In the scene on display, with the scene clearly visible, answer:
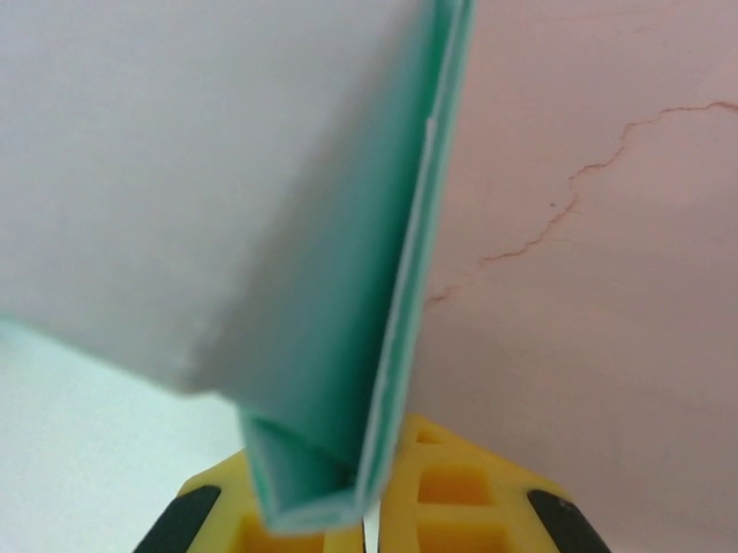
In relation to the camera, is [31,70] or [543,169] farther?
[31,70]

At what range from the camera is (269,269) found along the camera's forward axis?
0.466 feet

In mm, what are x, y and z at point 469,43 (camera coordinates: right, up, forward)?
(33, 74, 143)

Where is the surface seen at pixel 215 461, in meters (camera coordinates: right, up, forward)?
(-0.044, -0.054, 0.131)

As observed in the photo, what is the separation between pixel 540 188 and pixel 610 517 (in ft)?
0.292

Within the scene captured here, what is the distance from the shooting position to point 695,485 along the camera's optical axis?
0.364 ft

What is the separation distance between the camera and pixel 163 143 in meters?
0.158

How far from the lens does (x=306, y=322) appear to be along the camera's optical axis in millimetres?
133

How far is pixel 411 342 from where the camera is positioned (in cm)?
13.0

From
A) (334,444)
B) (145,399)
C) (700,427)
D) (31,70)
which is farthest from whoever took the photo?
(31,70)

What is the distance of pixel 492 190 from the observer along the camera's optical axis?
0.437ft

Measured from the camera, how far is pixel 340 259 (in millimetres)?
138

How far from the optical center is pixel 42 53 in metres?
0.174

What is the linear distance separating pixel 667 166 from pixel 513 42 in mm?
59

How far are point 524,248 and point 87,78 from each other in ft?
0.554

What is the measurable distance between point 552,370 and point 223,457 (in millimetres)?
96

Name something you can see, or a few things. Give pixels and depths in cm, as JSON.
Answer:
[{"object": "pale light-blue card paper box", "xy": [173, 173], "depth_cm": 15.5}]
